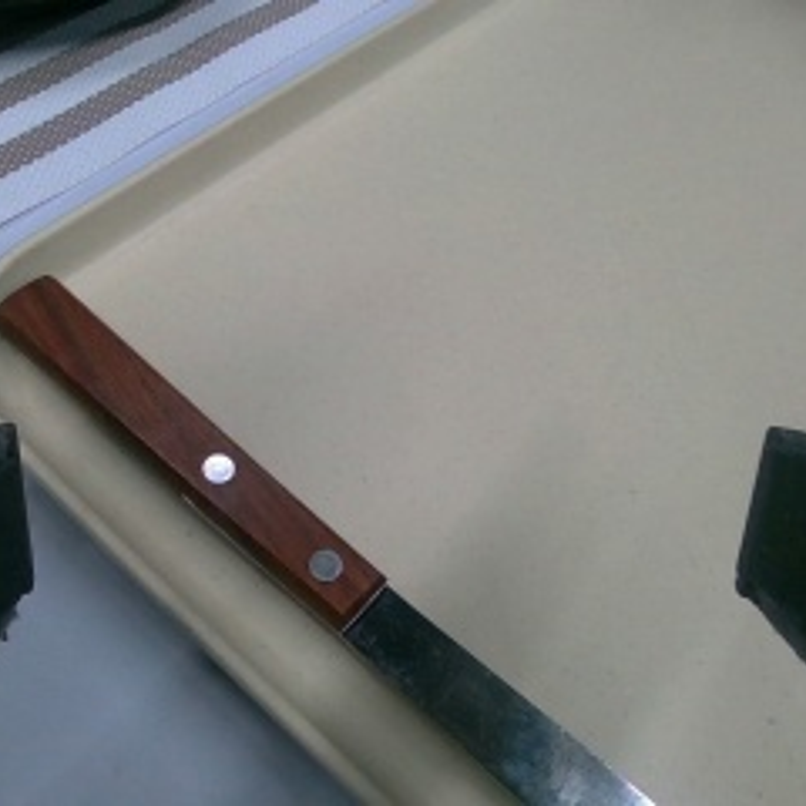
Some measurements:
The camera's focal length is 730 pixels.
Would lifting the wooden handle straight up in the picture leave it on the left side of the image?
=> yes
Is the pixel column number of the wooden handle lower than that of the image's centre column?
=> yes
